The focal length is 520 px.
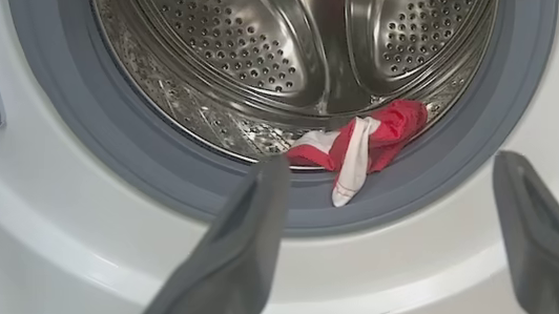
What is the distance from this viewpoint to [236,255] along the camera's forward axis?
0.09 metres

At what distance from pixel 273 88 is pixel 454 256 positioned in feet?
1.35

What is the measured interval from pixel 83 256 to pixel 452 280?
286 mm

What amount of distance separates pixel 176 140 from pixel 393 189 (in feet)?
0.61

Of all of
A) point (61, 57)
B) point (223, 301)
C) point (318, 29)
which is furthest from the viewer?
point (318, 29)

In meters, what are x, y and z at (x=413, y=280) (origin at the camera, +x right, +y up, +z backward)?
(0.112, -0.105, -0.420)

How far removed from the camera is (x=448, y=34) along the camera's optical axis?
66.1 cm

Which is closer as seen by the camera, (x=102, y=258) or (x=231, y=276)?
(x=231, y=276)

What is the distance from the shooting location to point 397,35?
66.8cm

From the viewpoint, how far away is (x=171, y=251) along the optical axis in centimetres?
42.5

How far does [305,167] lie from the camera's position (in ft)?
1.48

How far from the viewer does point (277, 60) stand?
2.360ft

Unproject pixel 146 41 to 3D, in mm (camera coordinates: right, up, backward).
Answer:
(-171, 153, -714)

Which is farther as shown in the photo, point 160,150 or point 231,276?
point 160,150

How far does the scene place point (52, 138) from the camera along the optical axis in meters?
0.38

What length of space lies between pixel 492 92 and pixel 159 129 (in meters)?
0.26

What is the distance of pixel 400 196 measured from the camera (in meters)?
0.38

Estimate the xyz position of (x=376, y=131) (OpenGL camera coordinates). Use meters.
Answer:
(0.079, 0.020, -0.407)

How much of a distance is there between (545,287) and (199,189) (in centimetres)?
33.8

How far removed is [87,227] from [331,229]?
18.1 centimetres

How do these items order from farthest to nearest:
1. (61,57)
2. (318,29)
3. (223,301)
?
1. (318,29)
2. (61,57)
3. (223,301)

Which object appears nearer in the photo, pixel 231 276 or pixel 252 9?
pixel 231 276

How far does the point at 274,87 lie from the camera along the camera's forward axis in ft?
2.44
